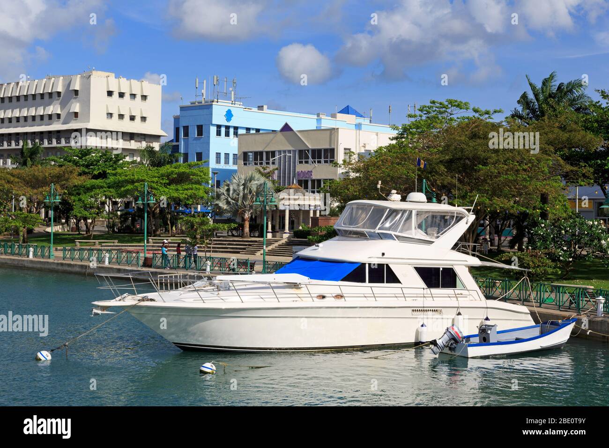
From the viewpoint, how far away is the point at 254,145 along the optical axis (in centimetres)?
7669

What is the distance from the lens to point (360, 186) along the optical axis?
4503 cm

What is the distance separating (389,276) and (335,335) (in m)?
2.74

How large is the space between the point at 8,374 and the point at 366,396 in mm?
9685

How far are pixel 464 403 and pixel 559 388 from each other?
321 cm

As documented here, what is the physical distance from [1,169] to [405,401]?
6184 cm

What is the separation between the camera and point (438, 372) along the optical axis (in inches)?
789

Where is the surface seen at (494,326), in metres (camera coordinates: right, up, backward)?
(6.04, -3.27, -22.09)

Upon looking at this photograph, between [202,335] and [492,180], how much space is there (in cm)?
2135

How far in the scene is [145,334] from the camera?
24.1 meters

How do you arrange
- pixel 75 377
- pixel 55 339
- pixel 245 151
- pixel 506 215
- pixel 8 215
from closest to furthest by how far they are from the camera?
pixel 75 377, pixel 55 339, pixel 506 215, pixel 8 215, pixel 245 151

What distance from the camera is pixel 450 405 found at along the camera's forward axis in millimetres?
17188

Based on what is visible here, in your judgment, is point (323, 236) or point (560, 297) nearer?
point (560, 297)

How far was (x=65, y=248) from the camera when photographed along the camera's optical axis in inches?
1838

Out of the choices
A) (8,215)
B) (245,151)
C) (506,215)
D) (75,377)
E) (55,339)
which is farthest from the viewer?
(245,151)

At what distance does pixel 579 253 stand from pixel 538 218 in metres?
3.82

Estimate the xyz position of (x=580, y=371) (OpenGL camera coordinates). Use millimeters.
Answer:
(8173, -4374, -20562)

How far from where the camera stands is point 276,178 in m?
74.8

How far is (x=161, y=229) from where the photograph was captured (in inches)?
2820

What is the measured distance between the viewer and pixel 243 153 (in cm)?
7750

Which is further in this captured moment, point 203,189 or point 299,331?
point 203,189

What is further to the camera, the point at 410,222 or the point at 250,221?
the point at 250,221

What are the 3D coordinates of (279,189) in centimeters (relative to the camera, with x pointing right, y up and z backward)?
(-238, 332, -6606)
